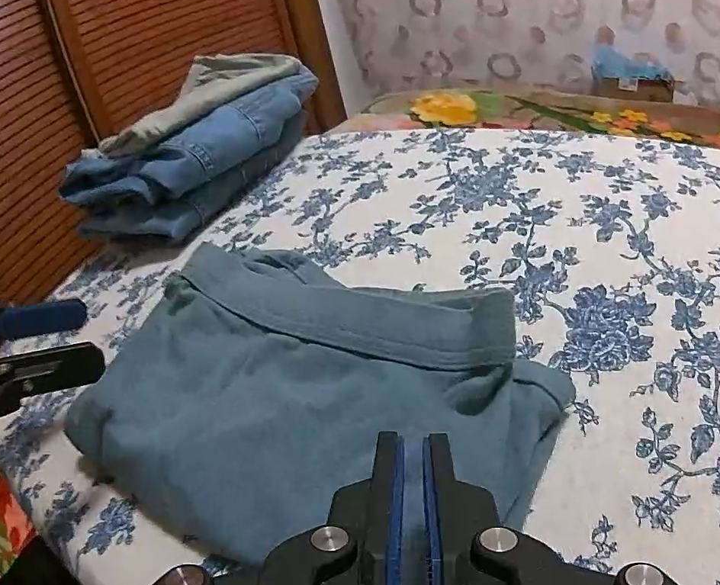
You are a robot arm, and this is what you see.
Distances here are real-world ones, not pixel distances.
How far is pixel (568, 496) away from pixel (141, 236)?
18.3 inches

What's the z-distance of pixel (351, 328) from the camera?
8.7 inches

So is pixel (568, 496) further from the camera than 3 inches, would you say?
yes

